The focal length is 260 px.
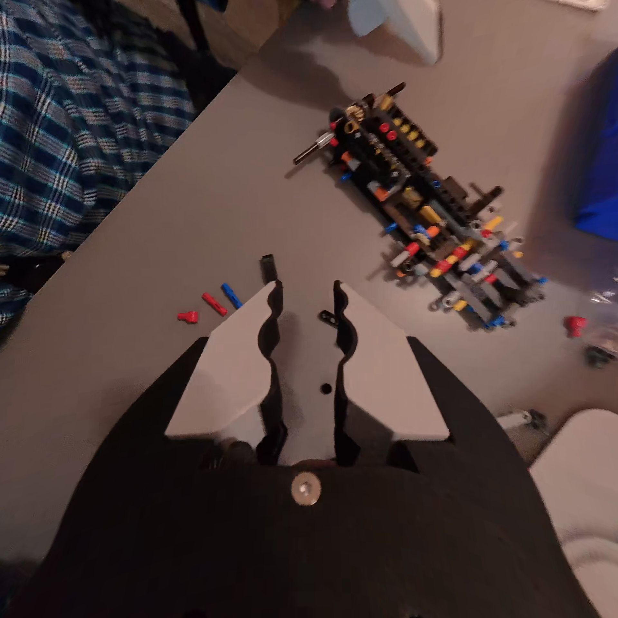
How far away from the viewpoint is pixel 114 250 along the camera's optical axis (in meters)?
0.215

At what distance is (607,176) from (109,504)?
0.998 ft

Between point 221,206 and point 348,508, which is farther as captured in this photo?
point 221,206

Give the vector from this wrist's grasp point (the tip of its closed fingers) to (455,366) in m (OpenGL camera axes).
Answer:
(0.115, -0.060, -0.052)

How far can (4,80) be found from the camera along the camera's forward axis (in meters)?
0.151

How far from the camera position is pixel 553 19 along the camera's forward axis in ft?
0.773

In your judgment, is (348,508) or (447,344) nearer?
(348,508)

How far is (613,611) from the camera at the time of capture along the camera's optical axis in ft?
0.569

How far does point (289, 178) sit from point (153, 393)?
0.667 ft

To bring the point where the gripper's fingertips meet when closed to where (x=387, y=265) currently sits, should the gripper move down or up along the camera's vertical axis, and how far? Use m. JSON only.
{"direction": "up", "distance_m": 0.021}

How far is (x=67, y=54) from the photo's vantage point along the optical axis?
19.0 cm

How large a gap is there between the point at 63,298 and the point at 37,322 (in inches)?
1.04

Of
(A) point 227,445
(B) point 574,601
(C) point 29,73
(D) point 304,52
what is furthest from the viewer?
(D) point 304,52

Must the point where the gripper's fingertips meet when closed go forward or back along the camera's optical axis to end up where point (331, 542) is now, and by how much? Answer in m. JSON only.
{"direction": "back", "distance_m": 0.110}

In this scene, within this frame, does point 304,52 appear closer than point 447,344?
No

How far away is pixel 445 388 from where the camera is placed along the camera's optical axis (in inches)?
2.93

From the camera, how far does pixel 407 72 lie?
0.759 ft

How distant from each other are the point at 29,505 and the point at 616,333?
45.8 centimetres

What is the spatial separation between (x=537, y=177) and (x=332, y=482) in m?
0.293

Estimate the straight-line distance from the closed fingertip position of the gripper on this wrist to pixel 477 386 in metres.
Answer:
0.159

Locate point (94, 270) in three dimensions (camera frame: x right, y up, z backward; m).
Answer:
(-0.176, 0.032, -0.213)

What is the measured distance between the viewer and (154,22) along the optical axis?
107.3 centimetres

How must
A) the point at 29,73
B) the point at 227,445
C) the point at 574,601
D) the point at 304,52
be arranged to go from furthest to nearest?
the point at 304,52
the point at 29,73
the point at 227,445
the point at 574,601

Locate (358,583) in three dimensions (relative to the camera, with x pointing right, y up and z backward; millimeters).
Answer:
(7, -41, -39)

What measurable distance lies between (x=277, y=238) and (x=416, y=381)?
0.560 feet

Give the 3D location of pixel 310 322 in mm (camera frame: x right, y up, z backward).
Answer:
(1, -10, -208)

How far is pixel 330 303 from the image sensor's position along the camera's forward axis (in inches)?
8.28
